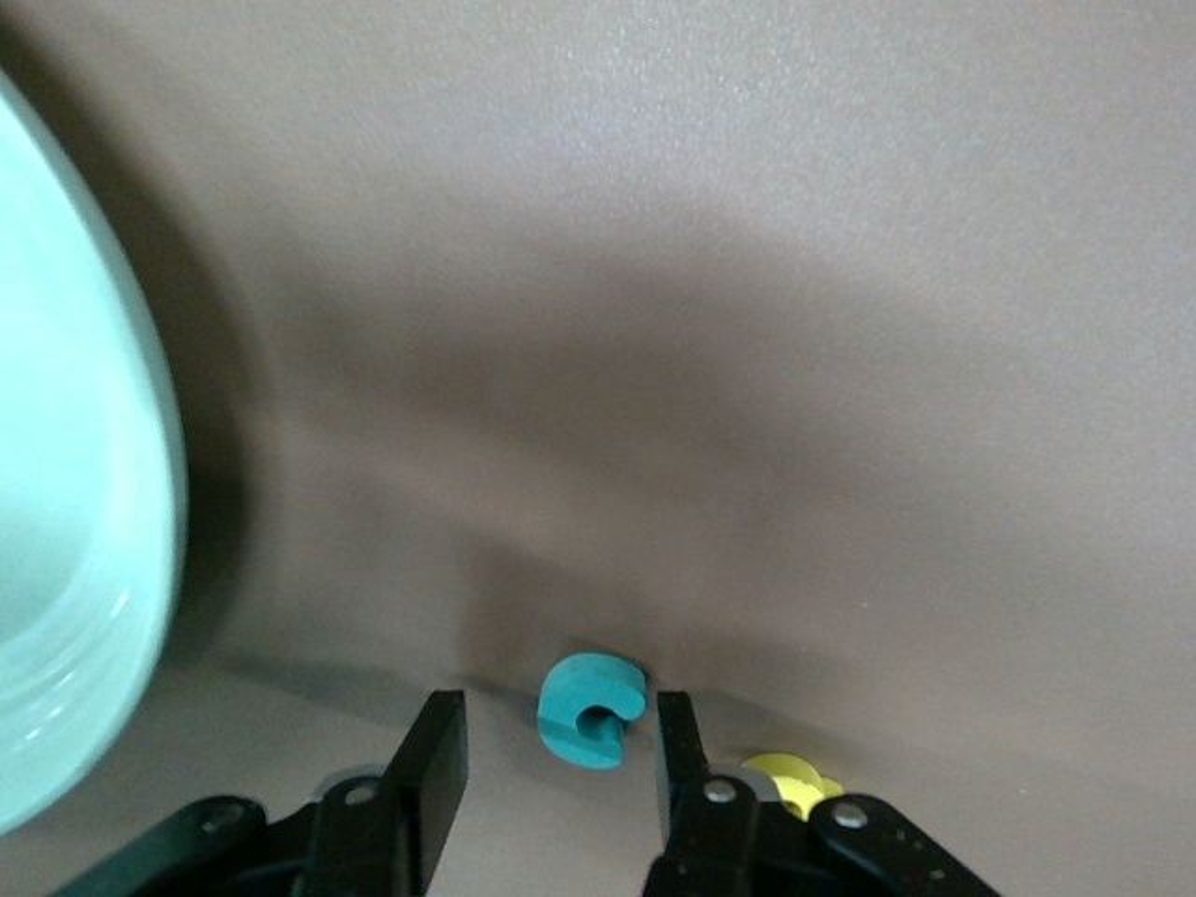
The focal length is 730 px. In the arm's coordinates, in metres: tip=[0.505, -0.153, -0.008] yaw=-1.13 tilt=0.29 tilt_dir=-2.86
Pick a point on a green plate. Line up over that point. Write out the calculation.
Green plate: at (73, 559)
Spot straight below the gripper: (558, 730)
Gap right in the picture ≈ -0.098 m
Gap up in the picture ≈ 0.046 m
Picture right, in the arm's axes = (cos(yaw), sin(yaw)) = (cos(-1.13), sin(-1.13)) = (0.427, -0.904)
Picture up, in the arm's axes = (-sin(yaw), cos(yaw)) = (0.904, 0.427)
Move = gap right × picture right + gap up × picture up = -0.098 × (0.427, -0.904) + 0.046 × (0.904, 0.427) = (0.000, 0.108) m
Target = tip + move = (0.505, -0.153) + (0.000, 0.108) = (0.505, -0.045) m
Distance to move = √(0.000² + 0.108²) = 0.108 m
Lined up before moving (within 0.02 m)? 0.108 ≥ 0.02, so no
